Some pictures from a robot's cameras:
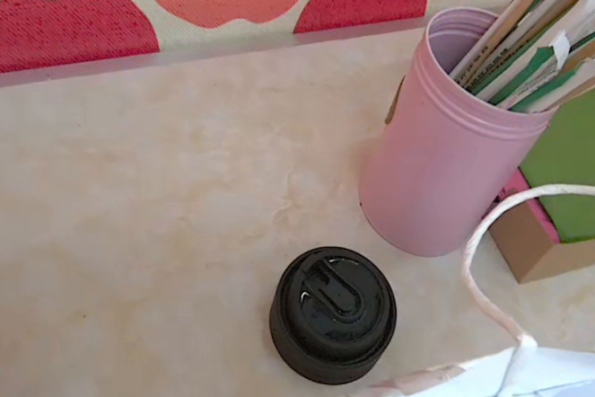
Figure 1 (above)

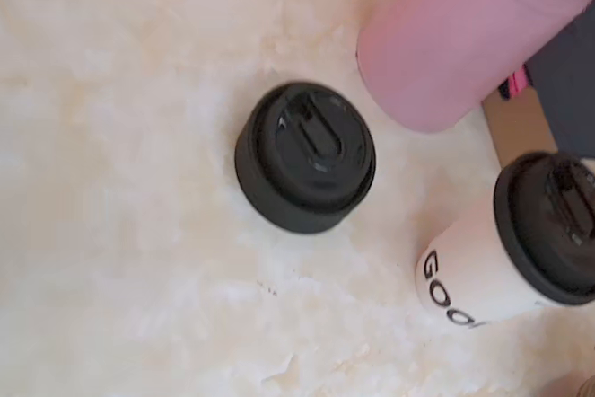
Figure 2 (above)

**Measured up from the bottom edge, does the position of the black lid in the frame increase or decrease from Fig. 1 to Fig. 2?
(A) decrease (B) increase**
B

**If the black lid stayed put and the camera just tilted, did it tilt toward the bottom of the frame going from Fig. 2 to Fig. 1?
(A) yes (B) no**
B

